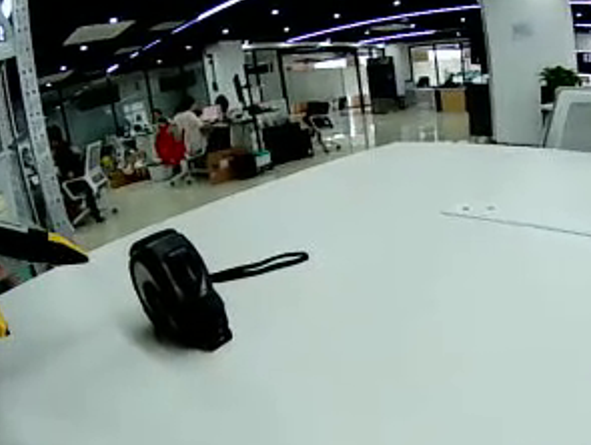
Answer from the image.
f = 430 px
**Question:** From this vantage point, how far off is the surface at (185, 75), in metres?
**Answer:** 5.906 metres

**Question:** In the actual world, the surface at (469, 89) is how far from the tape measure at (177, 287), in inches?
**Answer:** 221.0 inches

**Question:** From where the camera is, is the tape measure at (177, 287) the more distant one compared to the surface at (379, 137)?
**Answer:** no

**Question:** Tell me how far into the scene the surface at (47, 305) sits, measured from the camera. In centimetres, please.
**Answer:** 46.1 centimetres

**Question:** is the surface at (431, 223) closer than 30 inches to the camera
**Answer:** yes

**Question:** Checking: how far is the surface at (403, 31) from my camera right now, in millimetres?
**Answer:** 5634 millimetres

